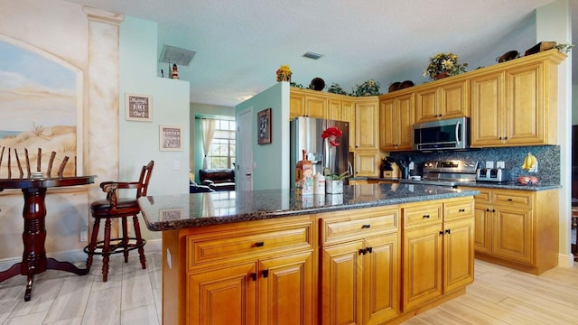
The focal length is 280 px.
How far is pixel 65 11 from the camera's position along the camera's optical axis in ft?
9.79

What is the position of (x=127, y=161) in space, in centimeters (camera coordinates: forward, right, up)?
(331, -188, 2)

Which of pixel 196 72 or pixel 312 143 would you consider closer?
pixel 312 143

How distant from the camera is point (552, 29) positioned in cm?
296

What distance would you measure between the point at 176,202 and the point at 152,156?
2.20 m

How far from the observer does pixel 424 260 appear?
191 cm

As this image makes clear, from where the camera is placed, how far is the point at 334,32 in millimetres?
3555

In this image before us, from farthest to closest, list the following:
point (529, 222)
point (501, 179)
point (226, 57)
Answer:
point (226, 57) > point (501, 179) > point (529, 222)

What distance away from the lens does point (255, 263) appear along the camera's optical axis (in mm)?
1295

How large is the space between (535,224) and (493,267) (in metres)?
0.62

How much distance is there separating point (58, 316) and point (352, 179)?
12.9 ft

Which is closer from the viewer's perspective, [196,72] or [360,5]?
[360,5]

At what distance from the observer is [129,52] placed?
3.30 metres

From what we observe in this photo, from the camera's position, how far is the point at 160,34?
144 inches

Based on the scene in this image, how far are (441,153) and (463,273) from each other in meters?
2.52

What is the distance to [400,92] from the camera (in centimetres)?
445

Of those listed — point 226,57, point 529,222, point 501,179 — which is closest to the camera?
point 529,222

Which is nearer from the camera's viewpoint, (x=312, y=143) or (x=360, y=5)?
(x=360, y=5)

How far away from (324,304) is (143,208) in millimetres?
1052

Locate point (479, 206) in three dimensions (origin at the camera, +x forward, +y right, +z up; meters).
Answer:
(3.16, 2.12, -0.49)

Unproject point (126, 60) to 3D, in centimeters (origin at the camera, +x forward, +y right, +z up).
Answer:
(329, -188, 119)

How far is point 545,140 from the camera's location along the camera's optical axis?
2910 millimetres

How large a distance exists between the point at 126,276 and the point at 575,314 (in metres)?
3.65
